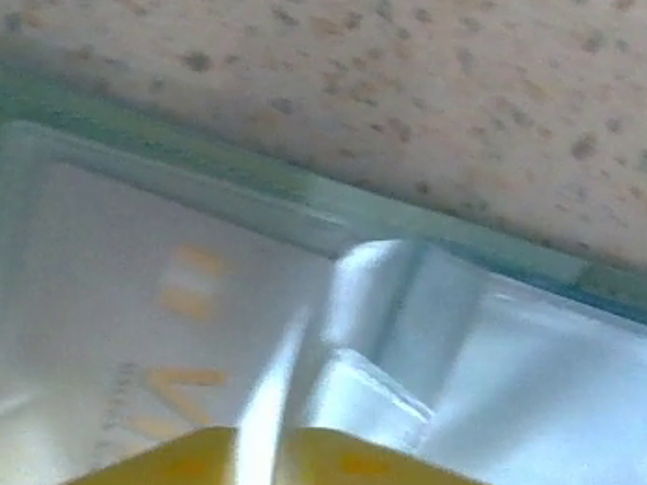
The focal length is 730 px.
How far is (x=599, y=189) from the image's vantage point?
12.0cm

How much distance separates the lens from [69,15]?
0.369 ft

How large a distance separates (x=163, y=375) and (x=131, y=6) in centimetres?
6.0

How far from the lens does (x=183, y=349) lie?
120 mm

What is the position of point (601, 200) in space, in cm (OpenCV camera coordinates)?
(4.4, -0.7, 12.1)

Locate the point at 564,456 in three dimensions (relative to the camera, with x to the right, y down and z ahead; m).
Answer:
(0.037, 0.033, 0.118)

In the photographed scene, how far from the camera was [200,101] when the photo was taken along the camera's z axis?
116 mm

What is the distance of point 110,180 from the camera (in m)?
0.119

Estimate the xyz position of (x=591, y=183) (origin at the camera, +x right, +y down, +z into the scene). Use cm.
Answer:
(4.3, -1.0, 12.0)

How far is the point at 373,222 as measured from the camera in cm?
12.1

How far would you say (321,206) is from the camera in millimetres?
120

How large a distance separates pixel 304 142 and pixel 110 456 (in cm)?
6.2

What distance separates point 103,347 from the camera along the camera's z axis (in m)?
0.121

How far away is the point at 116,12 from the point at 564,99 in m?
0.072

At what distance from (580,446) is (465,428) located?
0.72 inches

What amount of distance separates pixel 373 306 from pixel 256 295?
0.019 meters

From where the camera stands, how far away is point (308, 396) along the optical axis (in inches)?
4.70
